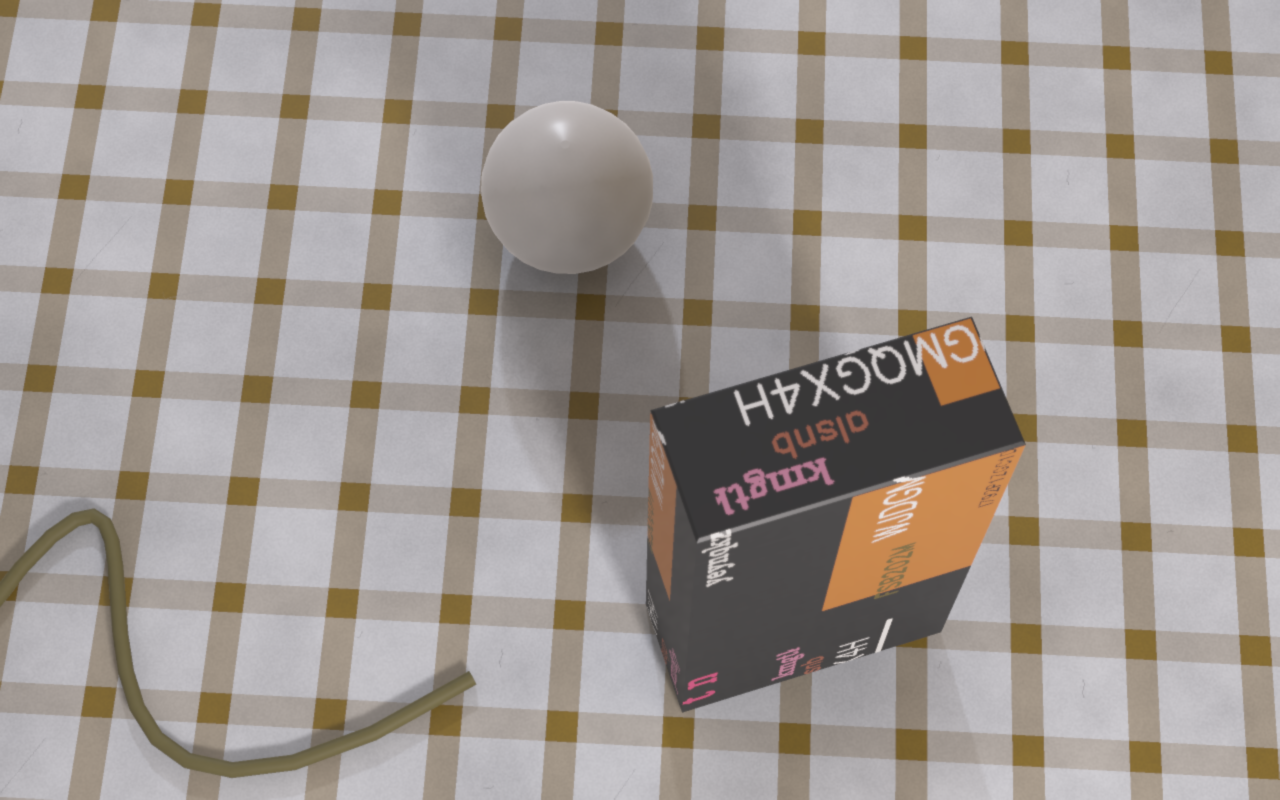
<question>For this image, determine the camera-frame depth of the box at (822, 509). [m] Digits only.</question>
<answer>0.53</answer>
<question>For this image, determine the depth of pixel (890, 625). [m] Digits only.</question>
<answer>0.65</answer>
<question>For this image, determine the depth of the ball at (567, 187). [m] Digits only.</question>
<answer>0.68</answer>
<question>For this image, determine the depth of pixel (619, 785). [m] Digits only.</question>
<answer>0.66</answer>
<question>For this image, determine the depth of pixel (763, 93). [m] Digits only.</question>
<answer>0.76</answer>
